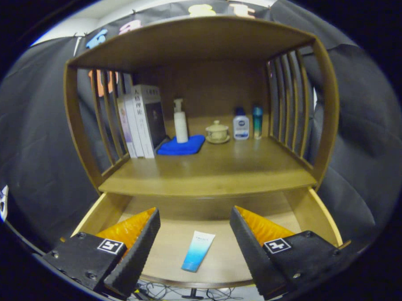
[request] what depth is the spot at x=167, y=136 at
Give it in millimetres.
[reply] 569 millimetres
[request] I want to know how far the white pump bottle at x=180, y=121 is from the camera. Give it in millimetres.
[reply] 505 millimetres
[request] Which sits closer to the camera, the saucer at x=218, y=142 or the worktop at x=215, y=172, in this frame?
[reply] the worktop
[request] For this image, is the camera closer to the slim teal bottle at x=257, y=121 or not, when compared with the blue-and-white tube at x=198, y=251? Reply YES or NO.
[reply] NO
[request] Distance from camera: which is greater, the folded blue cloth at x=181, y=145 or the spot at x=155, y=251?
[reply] the folded blue cloth at x=181, y=145
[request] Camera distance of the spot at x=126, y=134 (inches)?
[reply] 16.5 inches
